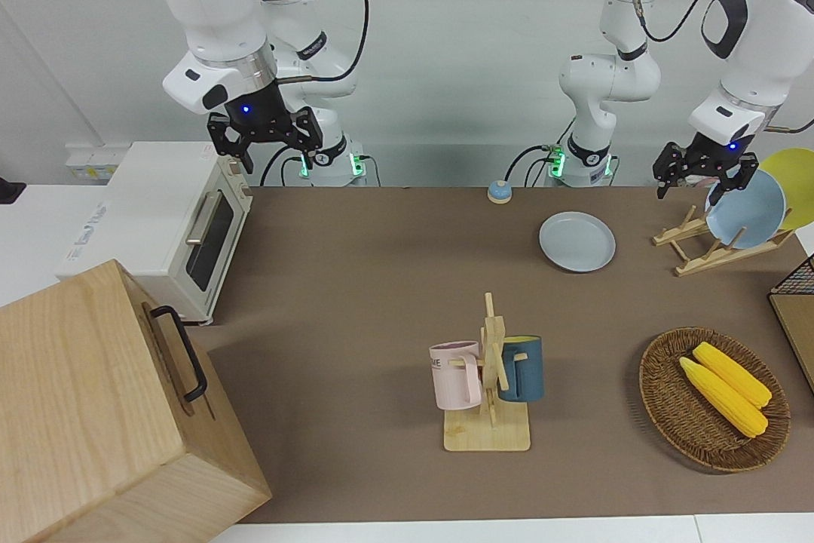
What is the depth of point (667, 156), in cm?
74.8
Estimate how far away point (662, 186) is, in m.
0.799
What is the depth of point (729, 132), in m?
0.624
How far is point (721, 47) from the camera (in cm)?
63.6
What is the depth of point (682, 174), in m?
0.761
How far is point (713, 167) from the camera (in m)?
0.748
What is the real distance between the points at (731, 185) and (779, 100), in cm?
18.1
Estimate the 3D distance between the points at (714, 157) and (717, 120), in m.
0.087
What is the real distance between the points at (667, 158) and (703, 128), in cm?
10.6
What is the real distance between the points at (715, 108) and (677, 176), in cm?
14.2
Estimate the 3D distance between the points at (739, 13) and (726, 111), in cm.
12.1
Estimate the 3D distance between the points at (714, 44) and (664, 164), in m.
0.181
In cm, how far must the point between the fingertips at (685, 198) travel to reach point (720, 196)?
5.5
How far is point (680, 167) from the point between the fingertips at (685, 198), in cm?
7.0
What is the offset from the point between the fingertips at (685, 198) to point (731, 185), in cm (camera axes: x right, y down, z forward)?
5.7, -1.5, -4.2
